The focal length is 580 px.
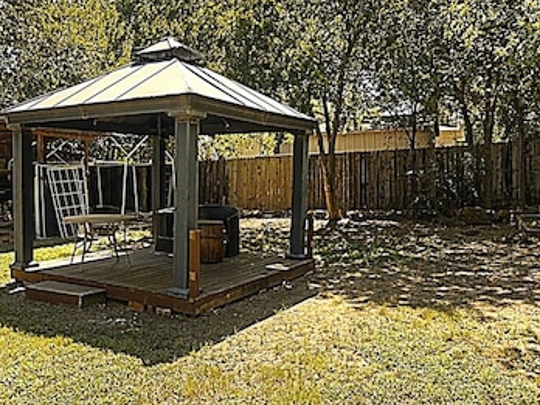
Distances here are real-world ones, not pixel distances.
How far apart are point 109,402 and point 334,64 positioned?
9.27m

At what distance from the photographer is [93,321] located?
203 inches

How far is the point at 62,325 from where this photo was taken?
5.00 meters

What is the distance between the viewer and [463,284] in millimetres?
7074

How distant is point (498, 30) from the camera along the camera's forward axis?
9668mm

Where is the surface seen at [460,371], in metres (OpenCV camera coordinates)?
(1.29, 1.16, 4.11)

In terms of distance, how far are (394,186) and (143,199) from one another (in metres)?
6.23

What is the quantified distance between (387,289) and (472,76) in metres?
6.27

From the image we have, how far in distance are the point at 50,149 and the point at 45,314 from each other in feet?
25.4

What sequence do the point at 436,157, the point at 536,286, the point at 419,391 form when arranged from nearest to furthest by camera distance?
1. the point at 419,391
2. the point at 536,286
3. the point at 436,157

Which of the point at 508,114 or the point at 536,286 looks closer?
the point at 536,286

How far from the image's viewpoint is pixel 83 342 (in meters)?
4.53

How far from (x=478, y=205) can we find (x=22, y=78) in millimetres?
11116

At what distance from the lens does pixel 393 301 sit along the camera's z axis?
20.3ft

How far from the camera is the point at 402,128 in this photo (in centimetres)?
1539

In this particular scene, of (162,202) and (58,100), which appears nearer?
(58,100)

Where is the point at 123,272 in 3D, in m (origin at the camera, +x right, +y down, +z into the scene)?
(-1.70, 0.81, 6.58)

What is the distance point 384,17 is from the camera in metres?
10.8

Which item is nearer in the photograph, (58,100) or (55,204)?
(58,100)

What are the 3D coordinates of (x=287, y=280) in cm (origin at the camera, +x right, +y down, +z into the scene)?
(20, 95, 711)

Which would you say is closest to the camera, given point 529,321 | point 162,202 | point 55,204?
point 529,321

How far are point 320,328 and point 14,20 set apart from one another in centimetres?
1180

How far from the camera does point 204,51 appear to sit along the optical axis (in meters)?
12.5
